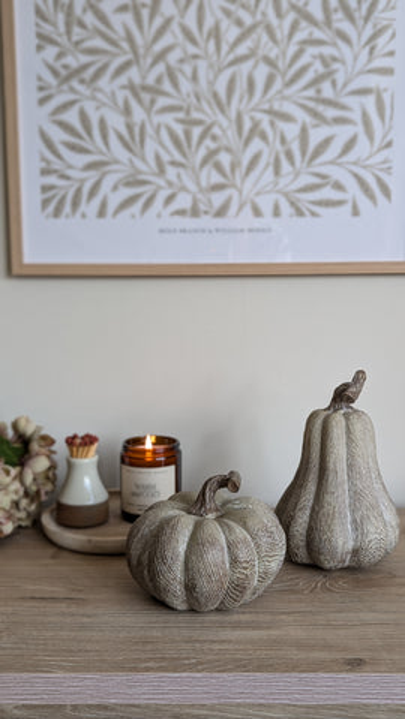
real length of the tall grey pumpkin near (x=339, y=490) (meters) = 0.201
the amber glass candle jar near (x=149, y=472) measured width (meters) = 0.074
grip width for the tall grey pumpkin near (x=339, y=490) (meters) = 0.110
the white ceramic match striker jar near (x=83, y=495) width (meters) = 0.056
the white ceramic match striker jar near (x=83, y=495) real-world length (meters) = 0.079
